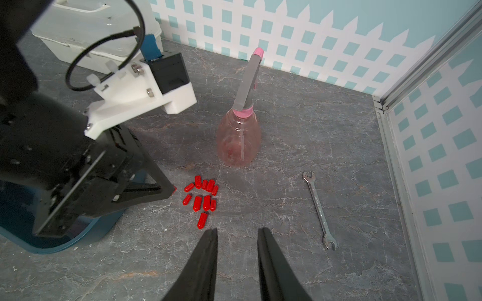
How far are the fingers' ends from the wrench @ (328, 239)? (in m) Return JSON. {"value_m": 0.276}
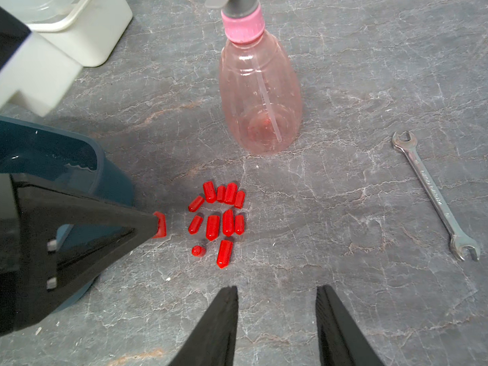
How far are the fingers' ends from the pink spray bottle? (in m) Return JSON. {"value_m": 0.161}
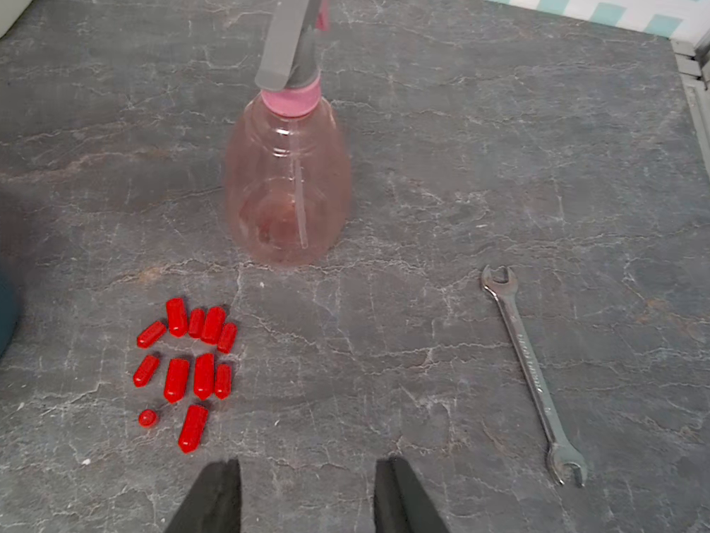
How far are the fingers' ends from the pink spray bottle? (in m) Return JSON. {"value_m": 0.191}
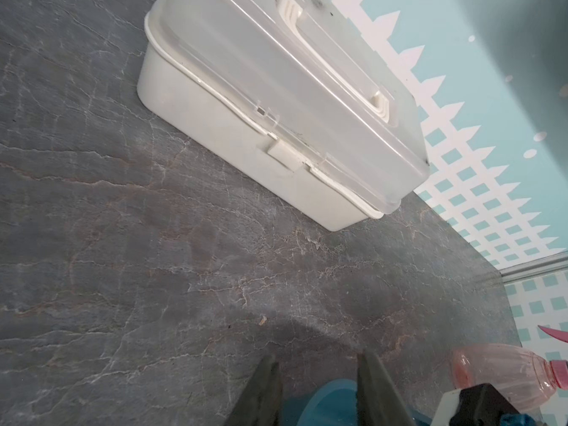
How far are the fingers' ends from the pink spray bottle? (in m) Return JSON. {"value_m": 0.411}
